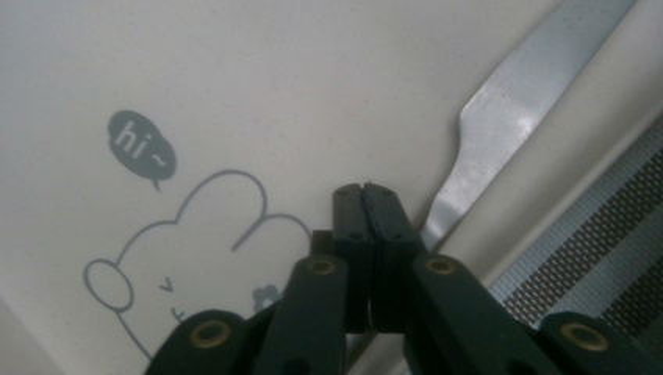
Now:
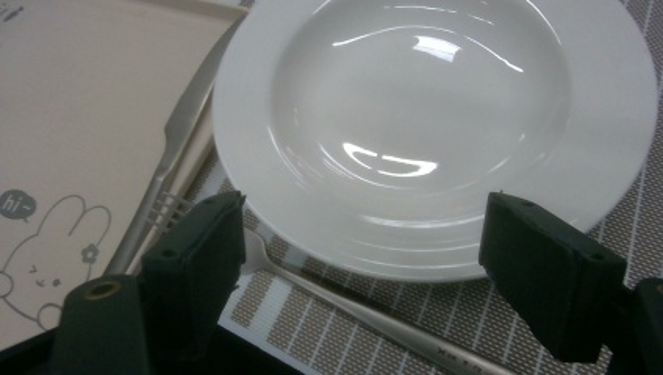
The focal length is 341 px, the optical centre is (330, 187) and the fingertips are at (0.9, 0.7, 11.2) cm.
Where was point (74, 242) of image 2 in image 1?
[241, 269]
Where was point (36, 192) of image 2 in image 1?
[178, 138]
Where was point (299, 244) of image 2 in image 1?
out of view
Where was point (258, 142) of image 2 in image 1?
out of view
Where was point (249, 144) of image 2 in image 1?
out of view
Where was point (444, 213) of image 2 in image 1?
out of view
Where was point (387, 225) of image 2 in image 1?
out of view
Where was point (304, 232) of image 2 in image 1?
out of view
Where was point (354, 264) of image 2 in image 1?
out of view
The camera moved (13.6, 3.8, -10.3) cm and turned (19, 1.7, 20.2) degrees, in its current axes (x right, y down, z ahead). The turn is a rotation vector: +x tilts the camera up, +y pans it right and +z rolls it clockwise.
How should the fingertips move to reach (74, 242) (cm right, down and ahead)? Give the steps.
Same point in image 1: (241, 269)
Lens distortion: small
Corrected for the turn = (241, 269) rotated by (-19, -1.7, -20.2) degrees = (276, 438)
Shift in x = 276 - 74 = 202 px
Pixels from centre = 276 - 330 = -54 px
Depth = (focal length * move right - pixels from centre * move ahead) / shift = (341 * 13.6 - (-54) * (-10.3)) / 202 = (4637.6 - 556.2) / 202 = 4081.4 / 202 = 20.2 cm
Right of the camera ~ -15.4 cm
Down from the camera ~ 3.3 cm
From the fingertips = (right, down, depth) - fingertips = (-15.4, 3.3, 20.2) - (0.9, 0.7, 11.2) = (-16.3, 2.6, 9.0) cm
Between the fingers? no
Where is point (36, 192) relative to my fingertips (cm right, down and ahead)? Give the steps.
Same point in image 1: (178, 138)
Lens distortion: small
Corrected for the turn = (178, 138) rotated by (-19, -1.7, -20.2) degrees = (173, 311)
Shift in x = 173 - 36 = 137 px
Pixels from centre = 173 - 330 = -157 px
Depth = (focal length * move right - pixels from centre * move ahead) / shift = (341 * 13.6 - (-157) * (-10.3)) / 137 = (4637.6 - 1617.1) / 137 = 3020.5 / 137 = 22.0 cm
Right of the camera ~ -19.2 cm
Down from the camera ~ 0.4 cm
From the fingertips = (right, down, depth) - fingertips = (-19.2, 0.4, 22.0) - (0.9, 0.7, 11.2) = (-20.1, -0.3, 10.8) cm
Between the fingers? no
